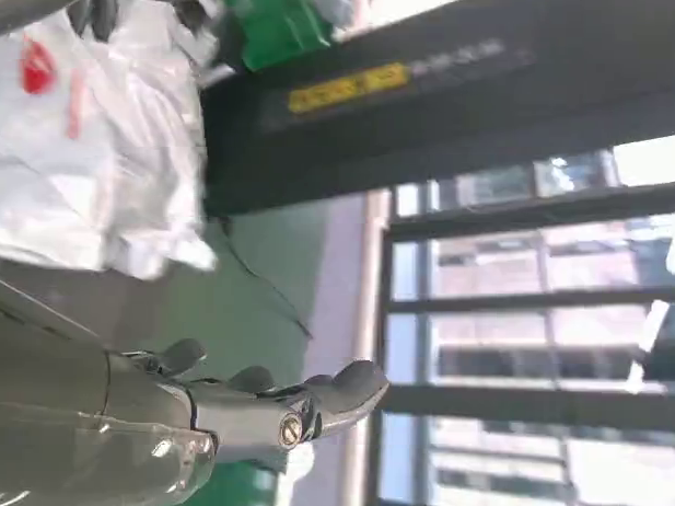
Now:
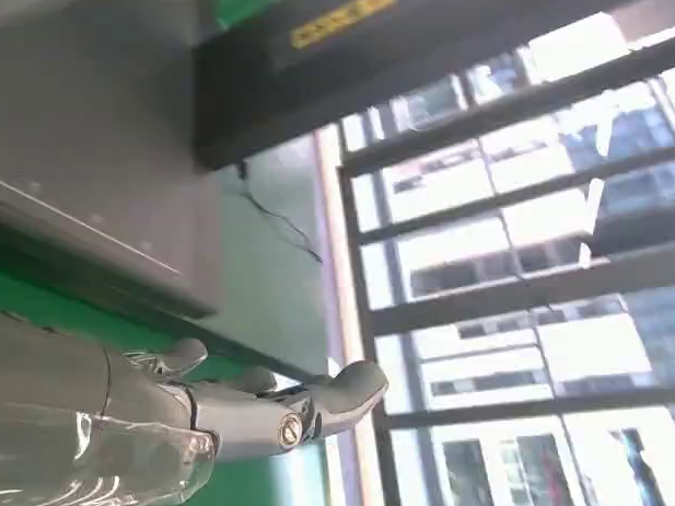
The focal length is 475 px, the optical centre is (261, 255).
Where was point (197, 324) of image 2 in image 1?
hidden
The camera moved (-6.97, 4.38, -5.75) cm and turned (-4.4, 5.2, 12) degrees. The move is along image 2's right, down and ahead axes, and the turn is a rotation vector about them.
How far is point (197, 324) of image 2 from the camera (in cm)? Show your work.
In image 1: hidden, so can't triangulate
Estimated depth ≈ 46.9 cm
